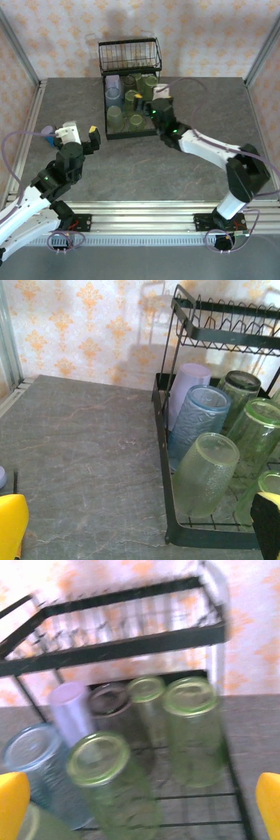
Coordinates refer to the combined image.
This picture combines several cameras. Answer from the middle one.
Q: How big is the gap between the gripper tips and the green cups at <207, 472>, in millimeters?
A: around 219 millimeters
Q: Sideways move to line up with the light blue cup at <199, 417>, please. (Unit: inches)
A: right 3.5 inches
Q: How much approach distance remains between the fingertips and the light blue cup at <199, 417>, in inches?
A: around 9.2 inches
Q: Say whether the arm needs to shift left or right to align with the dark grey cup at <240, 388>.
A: right
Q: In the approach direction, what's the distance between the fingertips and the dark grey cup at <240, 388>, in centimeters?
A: around 30.3 centimeters
